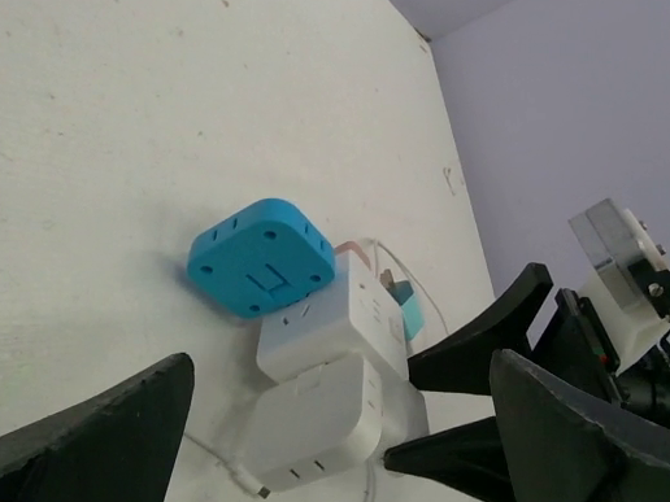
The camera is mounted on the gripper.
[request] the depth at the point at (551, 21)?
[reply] approximately 82 cm
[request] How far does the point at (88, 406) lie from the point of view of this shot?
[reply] approximately 11 cm
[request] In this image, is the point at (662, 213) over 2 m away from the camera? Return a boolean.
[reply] false
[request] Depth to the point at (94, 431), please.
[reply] approximately 10 cm
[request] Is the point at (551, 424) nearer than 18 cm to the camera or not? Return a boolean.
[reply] true
